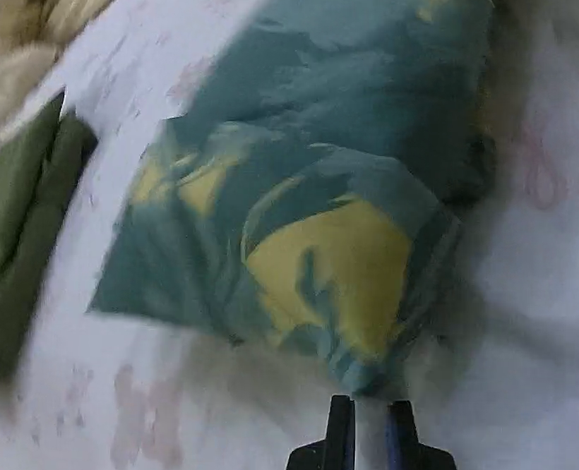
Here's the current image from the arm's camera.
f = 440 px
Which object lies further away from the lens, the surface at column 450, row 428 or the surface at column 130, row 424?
the surface at column 130, row 424
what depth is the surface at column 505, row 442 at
~4 in
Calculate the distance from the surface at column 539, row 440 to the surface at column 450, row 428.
~1 in
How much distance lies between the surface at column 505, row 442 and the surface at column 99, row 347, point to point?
~9 in
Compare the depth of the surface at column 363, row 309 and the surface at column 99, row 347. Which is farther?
the surface at column 99, row 347
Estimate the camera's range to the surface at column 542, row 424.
~4 in
